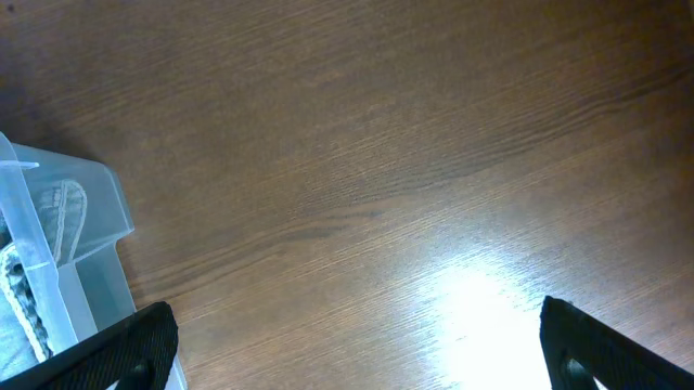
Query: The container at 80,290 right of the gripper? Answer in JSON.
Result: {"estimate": false}
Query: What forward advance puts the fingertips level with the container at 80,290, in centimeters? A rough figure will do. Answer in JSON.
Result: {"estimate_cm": 9}
